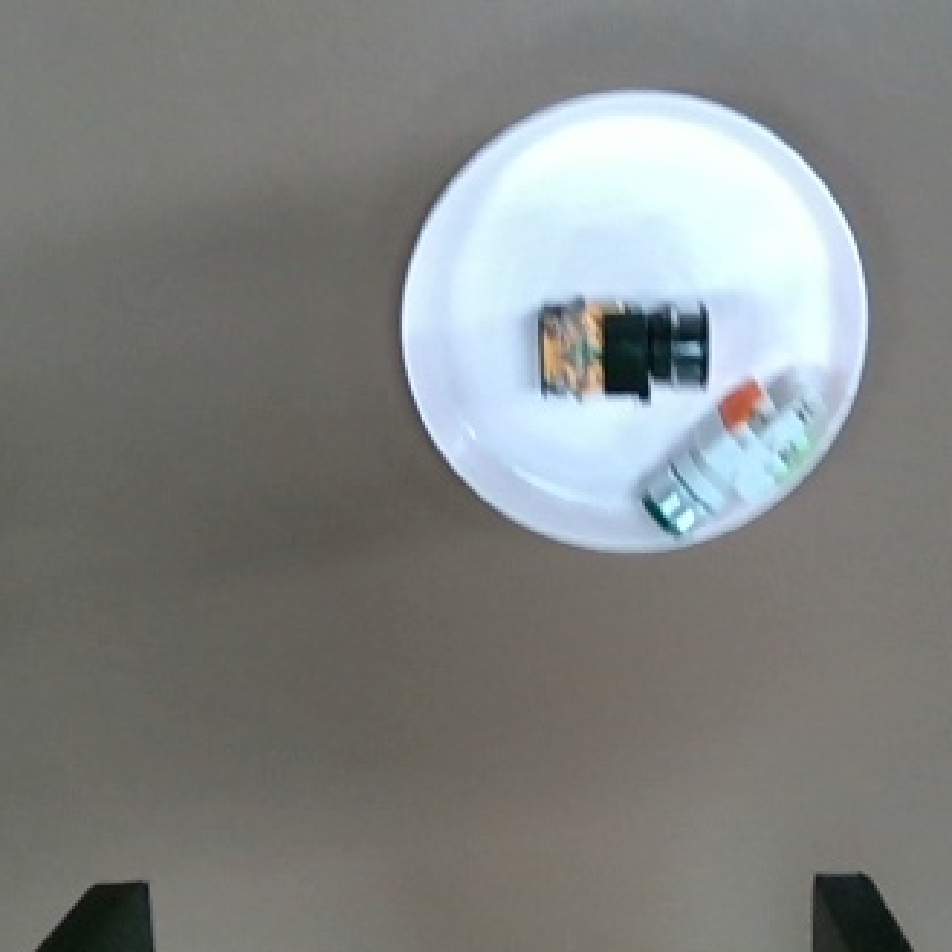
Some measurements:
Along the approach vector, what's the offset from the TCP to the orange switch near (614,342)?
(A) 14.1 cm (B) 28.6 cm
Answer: (B)
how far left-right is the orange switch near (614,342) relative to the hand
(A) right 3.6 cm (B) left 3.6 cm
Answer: (A)
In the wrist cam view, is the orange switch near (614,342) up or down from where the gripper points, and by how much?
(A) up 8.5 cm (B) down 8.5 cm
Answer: (A)
